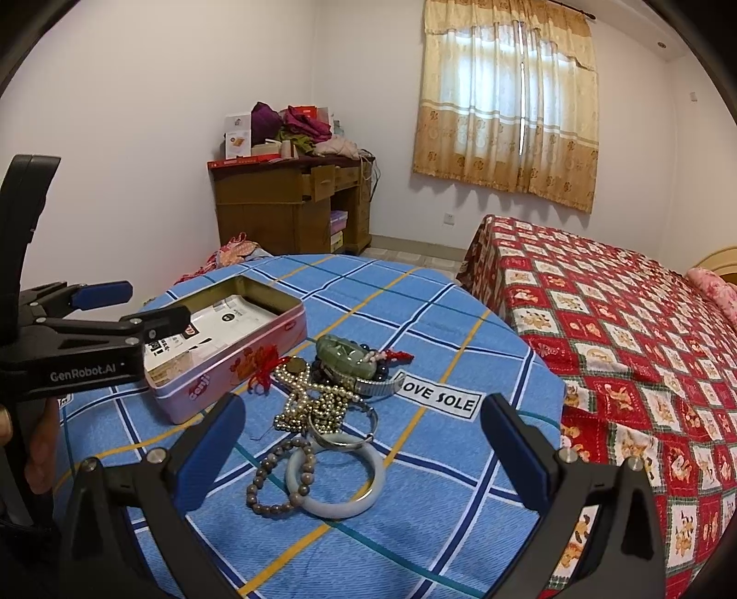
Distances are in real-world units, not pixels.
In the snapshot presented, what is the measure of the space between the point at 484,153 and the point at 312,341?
6.947 ft

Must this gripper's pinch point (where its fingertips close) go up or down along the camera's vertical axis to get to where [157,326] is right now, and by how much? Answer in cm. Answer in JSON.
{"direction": "up", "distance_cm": 3.0}

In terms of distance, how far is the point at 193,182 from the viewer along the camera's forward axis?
1.188 meters

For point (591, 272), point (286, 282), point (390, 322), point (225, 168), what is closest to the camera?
point (390, 322)

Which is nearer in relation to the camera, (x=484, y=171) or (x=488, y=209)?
(x=484, y=171)

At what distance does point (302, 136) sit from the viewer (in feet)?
4.687

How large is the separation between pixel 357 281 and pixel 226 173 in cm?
128.5

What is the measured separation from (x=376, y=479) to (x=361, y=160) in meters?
2.030

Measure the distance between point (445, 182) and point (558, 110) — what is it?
46.55 inches

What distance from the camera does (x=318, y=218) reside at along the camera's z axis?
144.9cm

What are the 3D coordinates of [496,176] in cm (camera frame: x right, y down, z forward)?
(104.0, -104.7, 178.0)

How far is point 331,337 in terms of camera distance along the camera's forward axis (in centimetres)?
29.9

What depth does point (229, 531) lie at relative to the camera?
0.136 m

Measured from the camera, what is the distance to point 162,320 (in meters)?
0.136

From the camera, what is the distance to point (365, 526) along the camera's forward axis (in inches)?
5.84

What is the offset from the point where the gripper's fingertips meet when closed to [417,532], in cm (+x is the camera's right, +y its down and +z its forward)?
(3.6, 10.6, 1.2)

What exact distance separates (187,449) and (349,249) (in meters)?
2.231

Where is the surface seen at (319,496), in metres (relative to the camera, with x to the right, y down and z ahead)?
(-0.029, 0.133, 0.175)

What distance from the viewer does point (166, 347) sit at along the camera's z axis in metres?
0.306

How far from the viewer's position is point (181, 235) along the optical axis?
122.7 cm

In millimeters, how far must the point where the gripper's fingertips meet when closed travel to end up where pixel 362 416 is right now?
129

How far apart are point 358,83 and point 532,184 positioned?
160.5 cm

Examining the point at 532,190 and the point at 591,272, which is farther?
the point at 532,190

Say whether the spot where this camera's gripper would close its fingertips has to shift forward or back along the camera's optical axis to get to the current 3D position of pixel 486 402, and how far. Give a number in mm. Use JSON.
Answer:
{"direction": "back", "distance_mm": 27}

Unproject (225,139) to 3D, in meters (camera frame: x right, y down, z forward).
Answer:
(-0.712, -0.927, 1.166)

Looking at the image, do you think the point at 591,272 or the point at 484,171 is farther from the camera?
the point at 484,171

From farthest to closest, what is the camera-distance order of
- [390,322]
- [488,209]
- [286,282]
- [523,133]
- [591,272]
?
[488,209], [523,133], [591,272], [286,282], [390,322]
